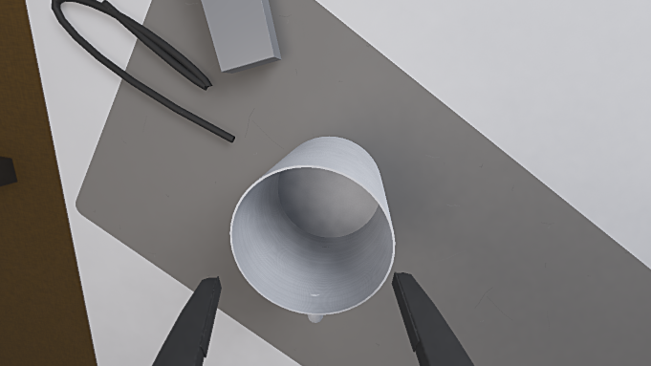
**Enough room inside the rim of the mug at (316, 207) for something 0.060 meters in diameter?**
Yes.

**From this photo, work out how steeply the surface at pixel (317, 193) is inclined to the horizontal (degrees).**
0

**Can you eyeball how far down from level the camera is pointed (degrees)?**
73

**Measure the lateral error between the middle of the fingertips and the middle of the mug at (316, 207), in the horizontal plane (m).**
0.007

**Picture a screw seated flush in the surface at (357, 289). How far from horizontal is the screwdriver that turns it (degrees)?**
0

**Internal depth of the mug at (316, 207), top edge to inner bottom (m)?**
0.104

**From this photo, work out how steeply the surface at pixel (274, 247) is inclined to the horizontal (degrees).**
90

